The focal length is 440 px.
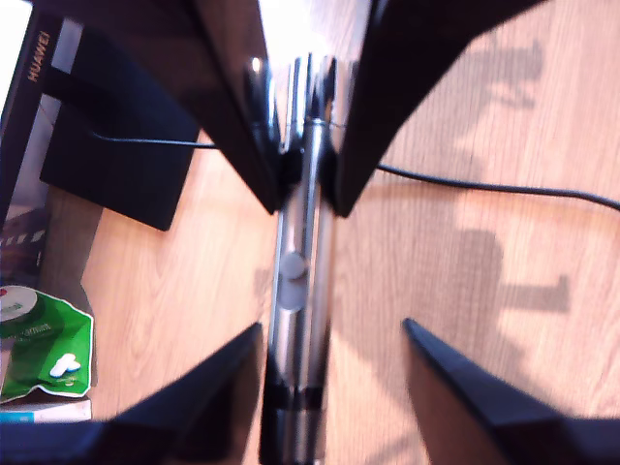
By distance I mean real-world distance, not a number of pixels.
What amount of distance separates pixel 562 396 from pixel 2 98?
0.370 meters

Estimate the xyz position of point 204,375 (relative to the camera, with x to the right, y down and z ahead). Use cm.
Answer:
(-2.6, 3.0, 9.7)

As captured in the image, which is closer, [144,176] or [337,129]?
[337,129]

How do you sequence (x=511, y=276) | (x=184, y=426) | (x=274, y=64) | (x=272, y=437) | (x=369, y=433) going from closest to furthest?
(x=184, y=426) < (x=272, y=437) < (x=511, y=276) < (x=369, y=433) < (x=274, y=64)

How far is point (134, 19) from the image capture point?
0.067 meters

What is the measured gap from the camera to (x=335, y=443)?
29.0cm

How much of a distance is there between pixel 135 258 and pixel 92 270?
0.175 ft

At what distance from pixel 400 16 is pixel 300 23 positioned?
0.988ft

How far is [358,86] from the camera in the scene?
7.9 centimetres

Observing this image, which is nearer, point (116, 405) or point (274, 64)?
point (274, 64)

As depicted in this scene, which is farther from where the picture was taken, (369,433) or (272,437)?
(369,433)

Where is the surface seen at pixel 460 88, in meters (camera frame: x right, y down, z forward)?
(0.088, -0.096, 0.277)

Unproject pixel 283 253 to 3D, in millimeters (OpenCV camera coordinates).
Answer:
(-10, 3, 111)

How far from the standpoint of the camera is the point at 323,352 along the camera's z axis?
0.108 meters

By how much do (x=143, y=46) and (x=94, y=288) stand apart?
0.378 metres

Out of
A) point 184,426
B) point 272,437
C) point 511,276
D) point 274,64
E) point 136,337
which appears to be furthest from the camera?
point 136,337

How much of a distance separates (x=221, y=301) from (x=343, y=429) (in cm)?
13.0

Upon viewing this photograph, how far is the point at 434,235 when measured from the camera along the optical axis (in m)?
0.276

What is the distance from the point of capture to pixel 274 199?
11.3 cm

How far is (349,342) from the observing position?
0.293 m

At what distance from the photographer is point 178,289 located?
1.177 ft

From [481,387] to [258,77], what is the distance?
0.082 meters

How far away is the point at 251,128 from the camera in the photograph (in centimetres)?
9.1
